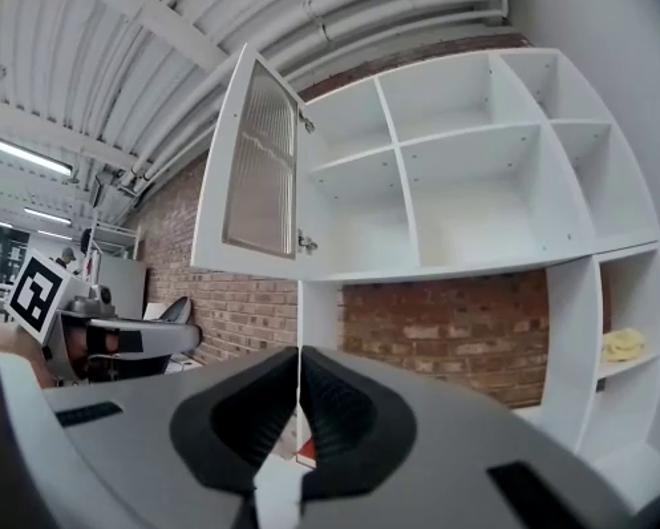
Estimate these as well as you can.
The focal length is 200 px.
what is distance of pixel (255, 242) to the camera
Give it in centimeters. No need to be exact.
Around 37cm.
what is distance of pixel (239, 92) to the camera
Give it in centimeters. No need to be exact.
Around 34cm.
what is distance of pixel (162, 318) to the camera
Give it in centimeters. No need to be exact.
Around 114cm.
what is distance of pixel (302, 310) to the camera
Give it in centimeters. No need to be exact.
Around 52cm.
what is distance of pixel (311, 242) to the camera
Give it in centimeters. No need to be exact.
Around 56cm.
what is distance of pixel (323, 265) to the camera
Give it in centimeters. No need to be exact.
Around 62cm.
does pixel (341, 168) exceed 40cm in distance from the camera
yep
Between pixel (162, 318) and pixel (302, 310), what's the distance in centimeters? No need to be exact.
Just about 132cm.
